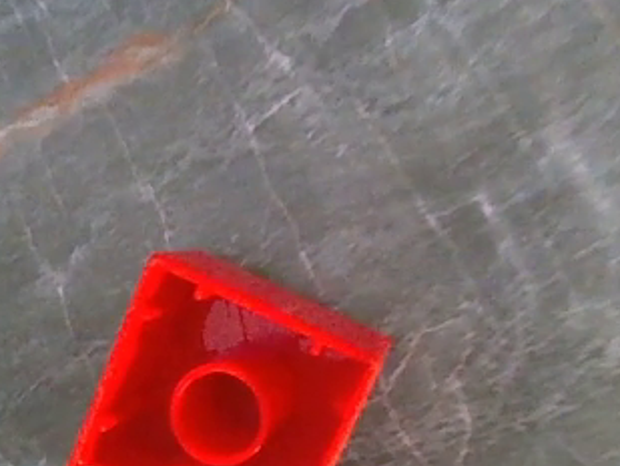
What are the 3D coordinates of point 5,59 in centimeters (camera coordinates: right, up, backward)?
(-5.0, 2.8, -12.6)

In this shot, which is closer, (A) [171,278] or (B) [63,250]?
(A) [171,278]

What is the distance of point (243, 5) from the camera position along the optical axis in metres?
0.119

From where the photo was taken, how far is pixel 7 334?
0.414ft

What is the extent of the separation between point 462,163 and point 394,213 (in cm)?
1.2

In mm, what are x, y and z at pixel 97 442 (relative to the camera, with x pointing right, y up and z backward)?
(-29, -28, -102)

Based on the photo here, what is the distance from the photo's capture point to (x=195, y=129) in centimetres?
12.0

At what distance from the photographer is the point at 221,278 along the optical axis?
102 millimetres

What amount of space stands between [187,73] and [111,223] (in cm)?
2.6

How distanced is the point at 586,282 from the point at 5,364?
0.091 m

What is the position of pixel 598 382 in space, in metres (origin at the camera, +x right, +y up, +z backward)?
(0.040, -0.021, -0.110)

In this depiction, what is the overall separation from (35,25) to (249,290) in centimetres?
5.9

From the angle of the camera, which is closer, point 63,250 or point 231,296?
point 231,296

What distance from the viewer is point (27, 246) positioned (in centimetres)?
12.5

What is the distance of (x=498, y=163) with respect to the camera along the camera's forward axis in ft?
0.369

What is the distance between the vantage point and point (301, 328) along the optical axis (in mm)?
95

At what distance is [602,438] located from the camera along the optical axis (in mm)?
110

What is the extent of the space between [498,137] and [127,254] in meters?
0.058

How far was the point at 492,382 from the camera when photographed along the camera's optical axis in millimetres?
112

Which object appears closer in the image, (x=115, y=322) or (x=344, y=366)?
(x=344, y=366)

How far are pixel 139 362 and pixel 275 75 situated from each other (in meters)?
0.047
